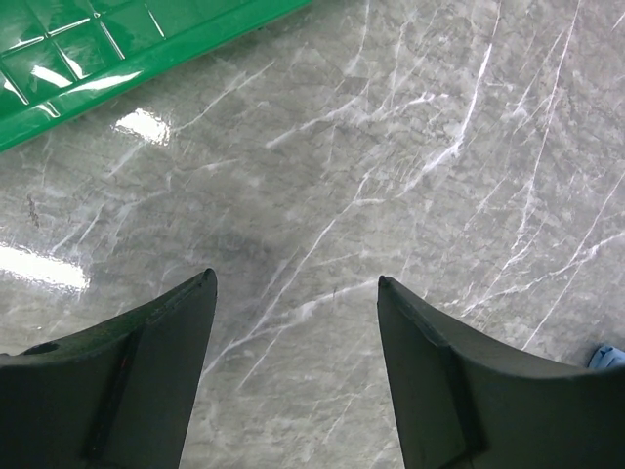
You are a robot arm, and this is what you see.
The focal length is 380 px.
Input: How much approach distance remains between the fingertips and the green tray at 72,54 in centimeters? Number only.
Output: 12.9
Input: Please report the left/right offset of the green tray at 72,54 from the gripper. In centimeters, please. Number only. Count right as positive.
Output: -12.9
